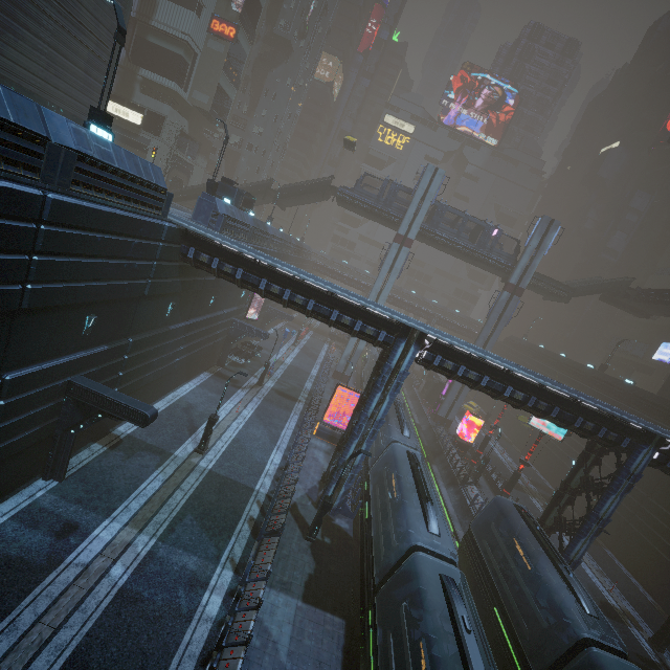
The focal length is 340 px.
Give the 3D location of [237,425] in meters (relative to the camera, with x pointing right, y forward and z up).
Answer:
(-7.07, 24.19, -6.54)

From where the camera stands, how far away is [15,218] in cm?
916

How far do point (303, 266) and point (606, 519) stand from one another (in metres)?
48.1

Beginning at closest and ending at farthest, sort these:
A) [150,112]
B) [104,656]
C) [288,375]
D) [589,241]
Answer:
1. [104,656]
2. [288,375]
3. [150,112]
4. [589,241]

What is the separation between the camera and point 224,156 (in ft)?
200

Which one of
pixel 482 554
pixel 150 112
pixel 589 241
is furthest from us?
pixel 589 241

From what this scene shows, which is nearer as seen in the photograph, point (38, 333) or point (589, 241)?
point (38, 333)

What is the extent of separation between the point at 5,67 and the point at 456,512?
1548 inches

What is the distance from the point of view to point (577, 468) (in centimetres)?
2067

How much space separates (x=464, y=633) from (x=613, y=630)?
1931 centimetres

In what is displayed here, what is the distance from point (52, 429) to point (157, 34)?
47.3 metres

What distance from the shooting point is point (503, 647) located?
48.7ft

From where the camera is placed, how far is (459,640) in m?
9.59

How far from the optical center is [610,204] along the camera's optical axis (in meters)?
68.6

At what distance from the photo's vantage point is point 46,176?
972 centimetres

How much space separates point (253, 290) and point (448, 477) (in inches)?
1003

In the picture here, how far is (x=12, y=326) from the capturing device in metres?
10.4

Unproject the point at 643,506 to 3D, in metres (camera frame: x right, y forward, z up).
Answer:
(26.46, 28.75, -14.69)

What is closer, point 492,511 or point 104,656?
point 104,656

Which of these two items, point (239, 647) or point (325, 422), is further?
point (325, 422)

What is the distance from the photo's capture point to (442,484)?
29281 mm

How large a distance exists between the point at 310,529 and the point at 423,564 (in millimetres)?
6568

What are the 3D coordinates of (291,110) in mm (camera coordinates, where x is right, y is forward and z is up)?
(-8187, 63125, 42313)
